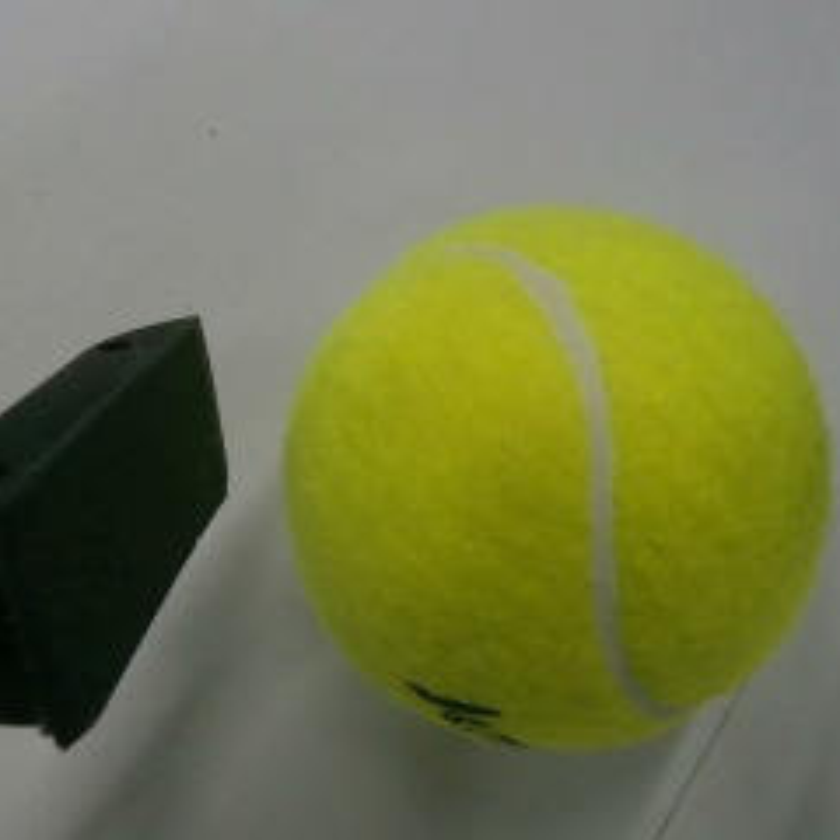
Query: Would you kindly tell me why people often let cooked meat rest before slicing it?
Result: Resting helps the meat hold on to more of its juices when it is sliced.
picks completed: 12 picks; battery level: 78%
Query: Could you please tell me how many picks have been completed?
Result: 12 picks have been completed.
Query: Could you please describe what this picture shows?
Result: The picture shows a yellow-green tennis ball with a pale curved seam and some black markings, resting on a plain light grey surface, with a dark, angular piece at the left edge.
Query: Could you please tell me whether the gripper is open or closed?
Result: I'm afraid I can't tell for certain, as only one dark piece that may be part of the gripper is visible at the left edge.
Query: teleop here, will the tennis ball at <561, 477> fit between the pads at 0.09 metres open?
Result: Yes.
